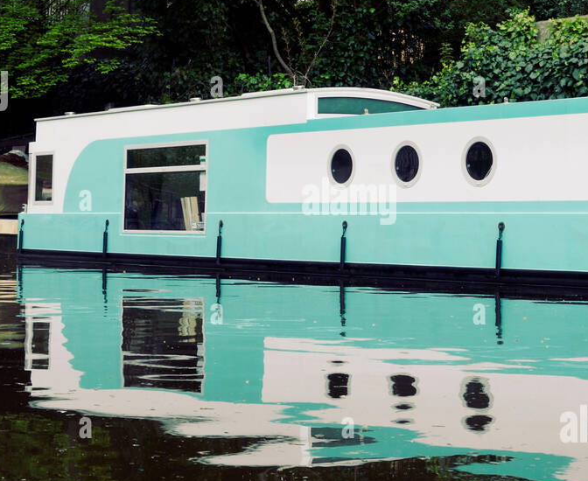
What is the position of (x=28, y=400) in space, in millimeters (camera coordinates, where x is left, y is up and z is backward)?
(1372, -827, -6256)

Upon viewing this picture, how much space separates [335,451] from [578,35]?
15.3 m

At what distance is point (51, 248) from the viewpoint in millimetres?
21882

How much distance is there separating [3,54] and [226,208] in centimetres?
1304

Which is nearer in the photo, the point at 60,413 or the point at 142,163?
the point at 60,413

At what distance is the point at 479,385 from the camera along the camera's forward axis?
22.2ft

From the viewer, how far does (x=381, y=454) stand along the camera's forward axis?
4788mm

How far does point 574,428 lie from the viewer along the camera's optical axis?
5332 mm

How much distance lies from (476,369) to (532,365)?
446 mm

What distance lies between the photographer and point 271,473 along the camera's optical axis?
4.42m

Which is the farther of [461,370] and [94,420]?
[461,370]

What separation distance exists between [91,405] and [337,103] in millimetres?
12133

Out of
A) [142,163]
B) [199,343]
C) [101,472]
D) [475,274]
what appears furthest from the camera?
[142,163]

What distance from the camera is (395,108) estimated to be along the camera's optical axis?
60.7ft

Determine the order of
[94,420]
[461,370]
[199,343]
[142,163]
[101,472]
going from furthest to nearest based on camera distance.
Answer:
[142,163], [199,343], [461,370], [94,420], [101,472]

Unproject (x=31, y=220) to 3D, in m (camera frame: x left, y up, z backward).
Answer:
(4.84, 0.36, -22.37)

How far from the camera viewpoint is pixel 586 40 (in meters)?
18.4

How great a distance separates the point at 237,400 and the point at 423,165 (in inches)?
401

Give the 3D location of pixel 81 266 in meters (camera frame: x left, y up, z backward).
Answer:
(3.68, -0.45, -20.97)

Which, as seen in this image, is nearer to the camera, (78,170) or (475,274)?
(475,274)

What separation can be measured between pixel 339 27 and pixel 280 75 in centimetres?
200

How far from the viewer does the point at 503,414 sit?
5.74 metres

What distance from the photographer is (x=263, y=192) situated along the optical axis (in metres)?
18.1
